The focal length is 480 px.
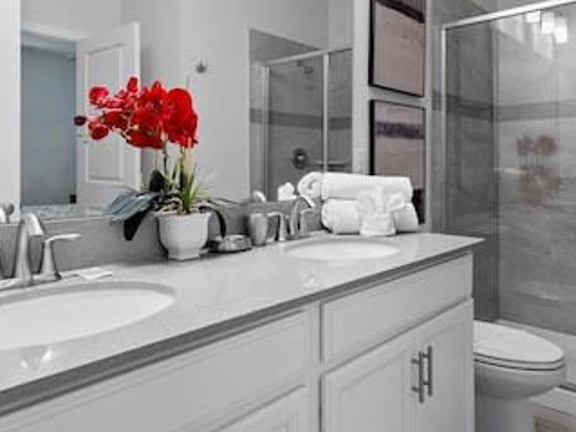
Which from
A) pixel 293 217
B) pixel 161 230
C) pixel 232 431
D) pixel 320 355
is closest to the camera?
pixel 232 431

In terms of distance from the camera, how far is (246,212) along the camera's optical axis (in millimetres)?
1571

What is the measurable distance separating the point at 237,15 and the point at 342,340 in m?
1.01

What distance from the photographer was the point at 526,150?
2.63m

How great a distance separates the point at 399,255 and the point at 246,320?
64 centimetres

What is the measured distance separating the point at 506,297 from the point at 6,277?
2592 mm

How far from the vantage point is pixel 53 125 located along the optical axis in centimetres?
109

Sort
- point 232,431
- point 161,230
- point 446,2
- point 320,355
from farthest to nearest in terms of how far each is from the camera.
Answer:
point 446,2 → point 161,230 → point 320,355 → point 232,431

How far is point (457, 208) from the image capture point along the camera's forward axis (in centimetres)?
263

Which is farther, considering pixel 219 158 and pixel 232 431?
pixel 219 158

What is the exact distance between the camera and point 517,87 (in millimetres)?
2632

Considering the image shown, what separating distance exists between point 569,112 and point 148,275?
7.58ft

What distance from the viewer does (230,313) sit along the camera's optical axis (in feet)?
2.76

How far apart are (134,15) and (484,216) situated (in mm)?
2213

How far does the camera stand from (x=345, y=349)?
1.11m

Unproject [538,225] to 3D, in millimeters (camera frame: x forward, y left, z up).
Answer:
(2640, -1385, -39)

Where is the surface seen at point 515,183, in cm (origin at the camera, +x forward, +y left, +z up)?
(270, -129, 19)

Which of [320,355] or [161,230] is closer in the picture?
[320,355]

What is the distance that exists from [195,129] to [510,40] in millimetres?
2076

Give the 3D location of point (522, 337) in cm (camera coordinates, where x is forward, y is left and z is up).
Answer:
(196, -94, -47)

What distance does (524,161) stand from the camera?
2.64m

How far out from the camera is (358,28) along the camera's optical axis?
194cm
